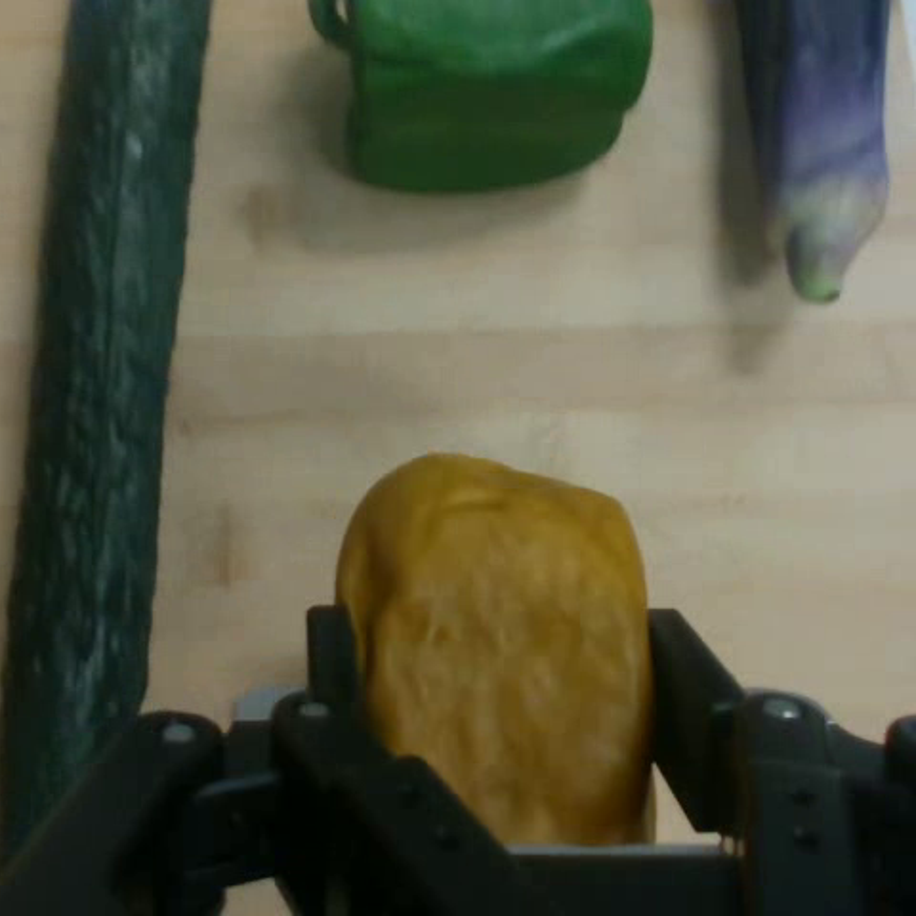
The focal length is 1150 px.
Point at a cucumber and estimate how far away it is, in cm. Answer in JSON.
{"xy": [73, 678], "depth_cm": 26.6}
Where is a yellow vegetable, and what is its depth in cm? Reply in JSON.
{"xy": [489, 586], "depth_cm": 16.7}
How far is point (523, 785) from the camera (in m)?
0.152
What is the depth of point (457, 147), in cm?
30.6
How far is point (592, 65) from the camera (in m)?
0.279
